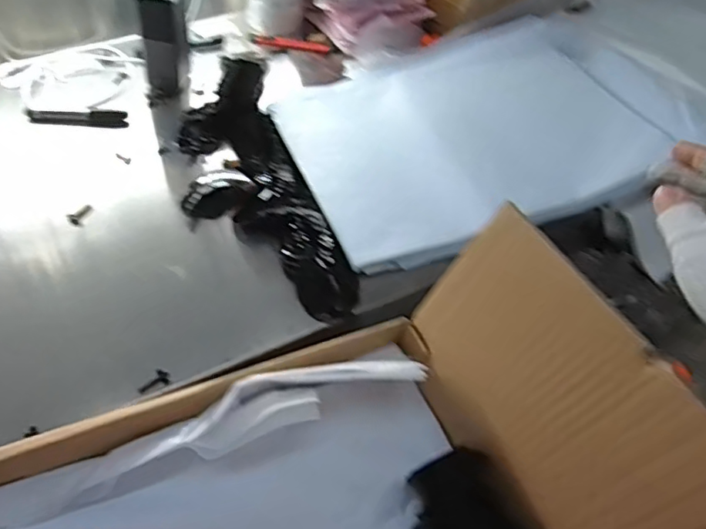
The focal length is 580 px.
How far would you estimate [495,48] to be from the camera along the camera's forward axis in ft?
2.721

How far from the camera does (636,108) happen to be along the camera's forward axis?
29.02 inches

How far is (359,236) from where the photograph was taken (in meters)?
0.617

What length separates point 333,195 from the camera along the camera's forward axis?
660 millimetres

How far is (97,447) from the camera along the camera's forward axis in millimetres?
445

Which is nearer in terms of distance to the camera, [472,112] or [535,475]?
[535,475]

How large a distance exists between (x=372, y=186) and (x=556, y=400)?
1.112 ft

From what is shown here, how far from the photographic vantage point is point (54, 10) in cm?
85.1

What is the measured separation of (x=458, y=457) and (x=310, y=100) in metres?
0.502

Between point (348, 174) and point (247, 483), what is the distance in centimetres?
36.7

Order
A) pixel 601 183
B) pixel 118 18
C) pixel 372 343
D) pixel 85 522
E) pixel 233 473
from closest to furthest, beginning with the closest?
pixel 85 522
pixel 233 473
pixel 372 343
pixel 601 183
pixel 118 18

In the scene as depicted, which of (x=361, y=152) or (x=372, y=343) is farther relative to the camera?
(x=361, y=152)

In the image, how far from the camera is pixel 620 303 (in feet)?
2.402

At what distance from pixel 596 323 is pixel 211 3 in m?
0.864

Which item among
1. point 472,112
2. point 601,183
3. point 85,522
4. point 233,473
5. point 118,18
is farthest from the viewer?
point 118,18

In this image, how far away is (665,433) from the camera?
38.2 centimetres

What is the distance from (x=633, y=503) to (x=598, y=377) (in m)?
0.084

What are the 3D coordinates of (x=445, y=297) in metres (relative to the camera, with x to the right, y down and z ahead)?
(0.074, 0.028, 0.501)

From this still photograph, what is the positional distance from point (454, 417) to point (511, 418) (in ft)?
0.215

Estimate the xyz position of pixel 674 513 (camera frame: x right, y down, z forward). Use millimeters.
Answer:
(191, 152, 384)

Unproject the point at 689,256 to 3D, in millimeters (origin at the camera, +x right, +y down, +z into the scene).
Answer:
(188, -4, 365)

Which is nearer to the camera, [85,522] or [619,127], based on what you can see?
[85,522]

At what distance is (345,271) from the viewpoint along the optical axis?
59.9 centimetres
